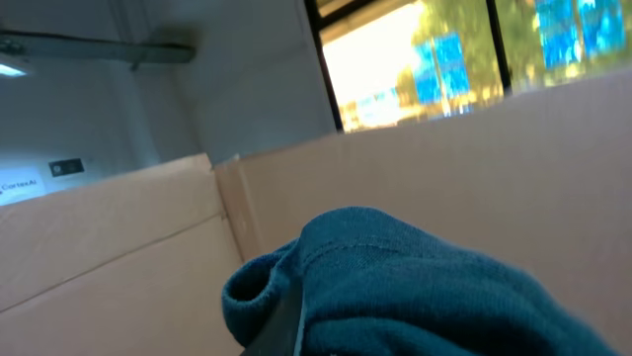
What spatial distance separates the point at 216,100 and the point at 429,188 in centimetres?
320.5

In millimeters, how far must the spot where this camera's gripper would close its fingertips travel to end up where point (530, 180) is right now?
406

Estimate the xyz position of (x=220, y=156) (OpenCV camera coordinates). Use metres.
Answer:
(-1.063, -0.243, 3.537)

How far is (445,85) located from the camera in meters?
2.26

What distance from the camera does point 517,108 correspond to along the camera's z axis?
38.8 cm

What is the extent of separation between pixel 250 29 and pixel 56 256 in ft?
9.07

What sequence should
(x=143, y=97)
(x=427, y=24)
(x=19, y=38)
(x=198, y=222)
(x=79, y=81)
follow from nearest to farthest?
(x=198, y=222), (x=427, y=24), (x=19, y=38), (x=79, y=81), (x=143, y=97)

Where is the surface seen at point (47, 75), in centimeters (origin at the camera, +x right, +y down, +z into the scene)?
(-249.4, -95.5, 294.1)

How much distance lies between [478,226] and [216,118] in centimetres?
330.1

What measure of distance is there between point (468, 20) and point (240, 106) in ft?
6.85

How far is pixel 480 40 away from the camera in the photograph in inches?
81.53

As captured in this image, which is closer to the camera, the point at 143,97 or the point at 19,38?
the point at 19,38

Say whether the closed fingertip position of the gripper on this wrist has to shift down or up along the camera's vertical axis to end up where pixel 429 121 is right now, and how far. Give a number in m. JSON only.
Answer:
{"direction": "up", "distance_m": 0.115}

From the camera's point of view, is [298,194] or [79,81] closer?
[298,194]

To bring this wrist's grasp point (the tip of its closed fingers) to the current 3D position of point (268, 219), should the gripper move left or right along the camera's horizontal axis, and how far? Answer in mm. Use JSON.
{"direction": "left", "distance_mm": 102}

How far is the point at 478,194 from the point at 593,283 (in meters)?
0.16

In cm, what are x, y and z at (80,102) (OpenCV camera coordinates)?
(-231.6, -74.7, 310.7)

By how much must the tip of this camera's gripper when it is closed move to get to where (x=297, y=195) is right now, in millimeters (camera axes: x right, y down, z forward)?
(-36, -2, 516)

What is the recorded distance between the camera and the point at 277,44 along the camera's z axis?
275.2 cm

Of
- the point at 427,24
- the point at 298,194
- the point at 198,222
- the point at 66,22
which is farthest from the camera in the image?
the point at 66,22

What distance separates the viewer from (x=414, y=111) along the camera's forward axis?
2.42m

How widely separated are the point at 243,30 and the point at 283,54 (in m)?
0.49

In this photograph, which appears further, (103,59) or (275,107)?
(103,59)

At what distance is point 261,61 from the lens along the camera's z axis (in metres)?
2.89

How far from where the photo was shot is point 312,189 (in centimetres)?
59.0

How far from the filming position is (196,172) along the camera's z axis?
0.71 metres

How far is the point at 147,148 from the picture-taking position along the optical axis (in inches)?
137.67
